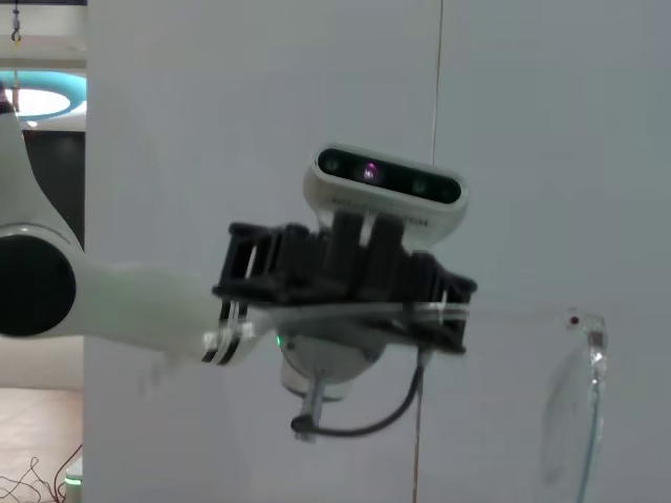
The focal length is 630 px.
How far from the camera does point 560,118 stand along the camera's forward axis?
70.9cm

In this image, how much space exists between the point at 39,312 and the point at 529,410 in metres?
0.550

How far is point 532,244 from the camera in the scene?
28.45 inches

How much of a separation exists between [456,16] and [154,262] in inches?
17.33

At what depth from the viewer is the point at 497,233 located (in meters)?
0.724

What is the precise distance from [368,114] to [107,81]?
0.987 feet

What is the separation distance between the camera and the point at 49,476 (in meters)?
2.255

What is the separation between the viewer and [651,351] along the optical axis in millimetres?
726

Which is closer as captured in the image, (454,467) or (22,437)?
(454,467)

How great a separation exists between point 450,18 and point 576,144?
0.197 metres

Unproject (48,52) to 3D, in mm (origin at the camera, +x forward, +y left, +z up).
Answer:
(2925, 1341, 915)

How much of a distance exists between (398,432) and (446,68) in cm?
41.8

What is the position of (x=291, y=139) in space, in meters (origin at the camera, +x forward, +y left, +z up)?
(0.726, 0.058, 0.130)

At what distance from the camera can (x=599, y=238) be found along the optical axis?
2.356 ft

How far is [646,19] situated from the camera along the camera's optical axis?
69.3 centimetres

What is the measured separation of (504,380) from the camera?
73.3 cm

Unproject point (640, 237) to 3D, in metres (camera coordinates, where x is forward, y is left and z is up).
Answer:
(0.716, -0.332, 0.018)

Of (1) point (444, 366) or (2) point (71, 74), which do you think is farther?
(2) point (71, 74)

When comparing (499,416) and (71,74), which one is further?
(71,74)

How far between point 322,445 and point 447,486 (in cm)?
15.3

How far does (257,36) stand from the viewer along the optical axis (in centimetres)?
71.8
